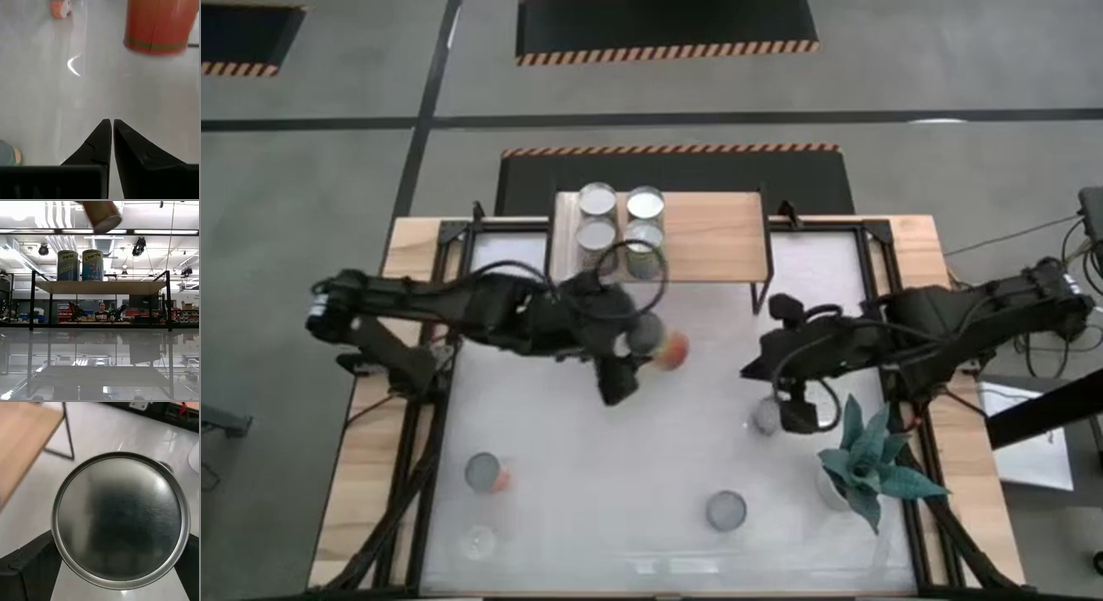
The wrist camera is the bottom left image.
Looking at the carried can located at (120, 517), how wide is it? 2.7 inches
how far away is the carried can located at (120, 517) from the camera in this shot 3.6 inches
